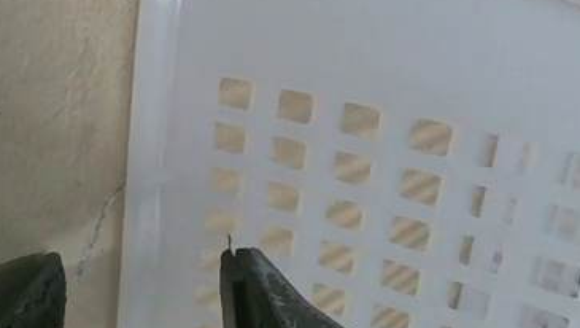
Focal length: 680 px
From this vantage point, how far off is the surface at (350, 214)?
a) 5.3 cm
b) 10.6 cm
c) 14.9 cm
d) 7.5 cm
c

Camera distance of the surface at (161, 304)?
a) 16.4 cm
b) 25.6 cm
a

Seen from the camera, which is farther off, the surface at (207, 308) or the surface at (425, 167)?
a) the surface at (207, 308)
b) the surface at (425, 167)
a

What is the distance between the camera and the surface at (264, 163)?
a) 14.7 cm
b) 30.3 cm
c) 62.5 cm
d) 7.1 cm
a

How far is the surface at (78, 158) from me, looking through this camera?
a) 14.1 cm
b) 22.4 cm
a

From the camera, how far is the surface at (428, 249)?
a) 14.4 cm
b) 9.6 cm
a

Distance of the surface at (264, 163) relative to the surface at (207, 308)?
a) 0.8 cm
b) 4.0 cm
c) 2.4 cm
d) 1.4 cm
b

